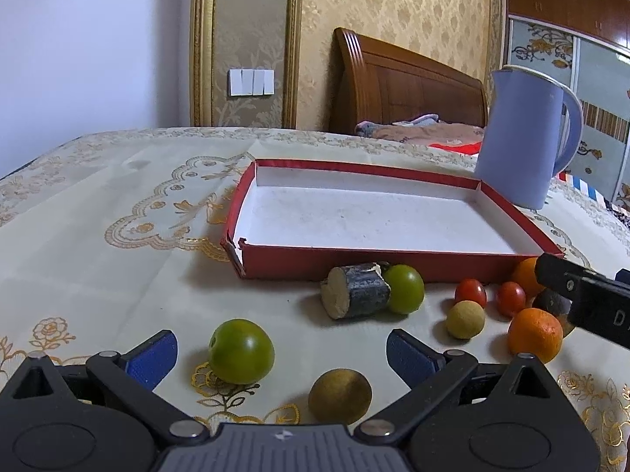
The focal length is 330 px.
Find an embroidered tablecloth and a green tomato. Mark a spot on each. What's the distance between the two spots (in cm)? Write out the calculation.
Embroidered tablecloth: at (68, 235), depth ~ 28.1 cm
Green tomato: at (241, 350), depth ~ 15.2 cm
Difference across the image ~ 20.8 cm
Depth difference = 28.1 - 15.2 = 12.9 cm
Distance = sqrt(difference across the image**2 + depth difference**2) = sqrt(20.8**2 + 12.9**2) = 24.5 cm
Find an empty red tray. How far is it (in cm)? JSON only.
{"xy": [380, 215], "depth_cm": 34.5}
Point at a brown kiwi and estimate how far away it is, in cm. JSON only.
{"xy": [340, 396], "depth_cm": 14.0}
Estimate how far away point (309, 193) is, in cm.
38.3
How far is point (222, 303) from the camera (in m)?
0.22
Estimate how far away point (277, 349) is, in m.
0.19
